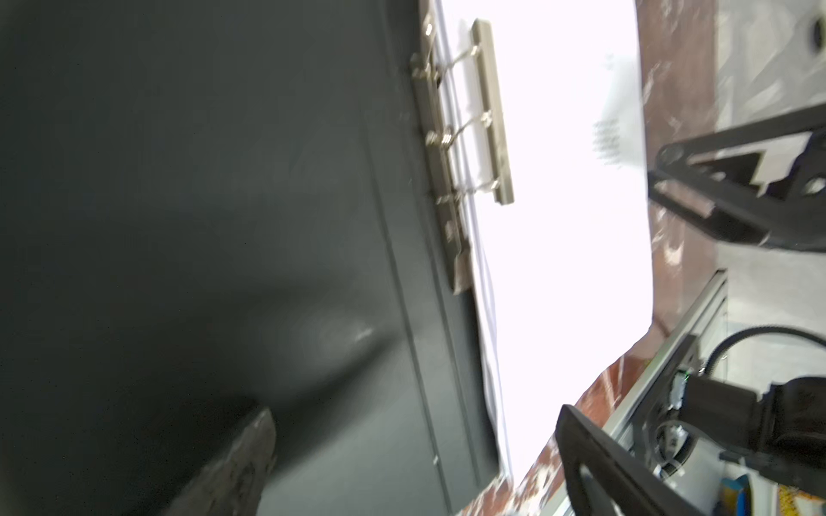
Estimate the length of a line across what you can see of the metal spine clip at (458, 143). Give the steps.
True span ≈ 3.3 cm
Edge pixels: (426, 148), (504, 138)
Span in the image = √((504 − 426)² + (148 − 138)²) = 79 px
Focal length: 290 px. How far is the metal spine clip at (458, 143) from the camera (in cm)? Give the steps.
Distance = focal length × true span ÷ span in the image = 290 × 3.3 ÷ 79 = 12.1 cm
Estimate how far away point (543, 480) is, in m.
0.201
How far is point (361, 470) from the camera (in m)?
0.118
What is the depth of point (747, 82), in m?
0.434
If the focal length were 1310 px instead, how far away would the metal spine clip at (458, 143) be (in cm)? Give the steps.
Distance = focal length × true span ÷ span in the image = 1310 × 3.3 ÷ 79 = 54.7 cm
